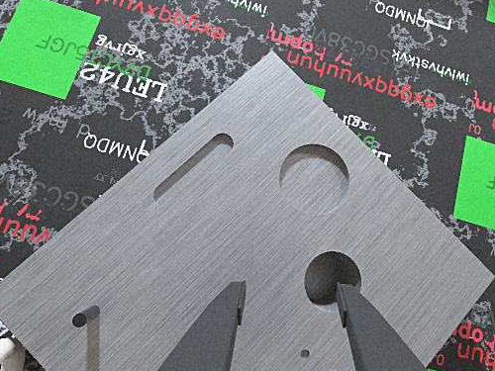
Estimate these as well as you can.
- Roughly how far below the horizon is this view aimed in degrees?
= 83
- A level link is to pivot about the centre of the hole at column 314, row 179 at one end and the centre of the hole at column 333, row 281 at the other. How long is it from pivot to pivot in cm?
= 6
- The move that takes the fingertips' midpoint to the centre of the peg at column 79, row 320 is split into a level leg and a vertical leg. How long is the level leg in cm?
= 9
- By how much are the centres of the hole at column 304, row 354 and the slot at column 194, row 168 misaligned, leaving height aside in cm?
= 11
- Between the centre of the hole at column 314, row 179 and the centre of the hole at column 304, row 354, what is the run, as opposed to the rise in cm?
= 9
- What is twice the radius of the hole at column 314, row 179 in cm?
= 4
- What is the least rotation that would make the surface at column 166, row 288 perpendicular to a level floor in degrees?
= 90
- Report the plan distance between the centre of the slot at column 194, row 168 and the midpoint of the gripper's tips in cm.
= 7
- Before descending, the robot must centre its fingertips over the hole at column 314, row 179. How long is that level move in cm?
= 6
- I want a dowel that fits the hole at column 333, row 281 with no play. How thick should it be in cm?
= 3
